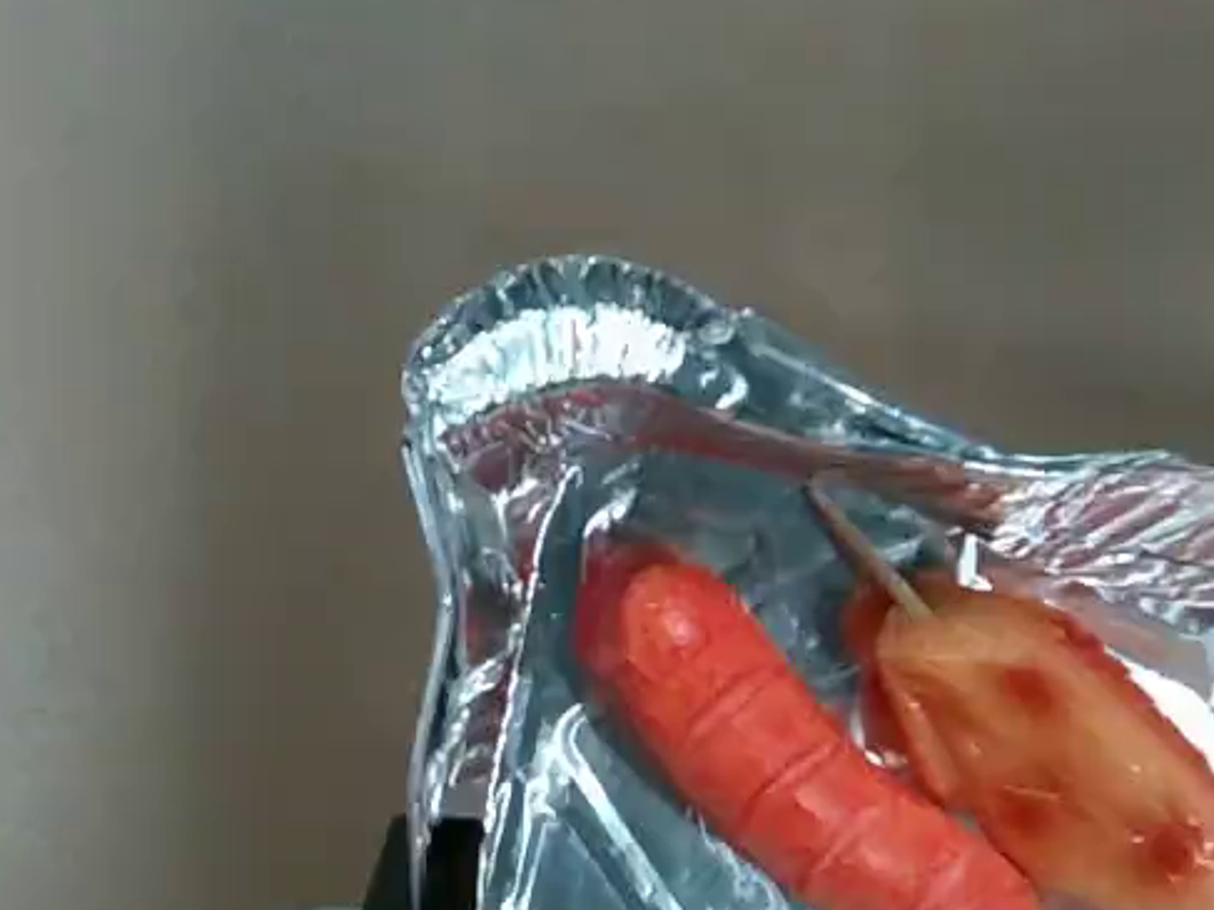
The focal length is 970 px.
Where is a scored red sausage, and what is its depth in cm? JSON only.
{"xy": [671, 649], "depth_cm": 16.0}
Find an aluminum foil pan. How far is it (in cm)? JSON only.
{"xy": [582, 395], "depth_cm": 14.2}
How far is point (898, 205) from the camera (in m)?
0.167
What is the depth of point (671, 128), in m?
0.164
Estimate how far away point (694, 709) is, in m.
0.161
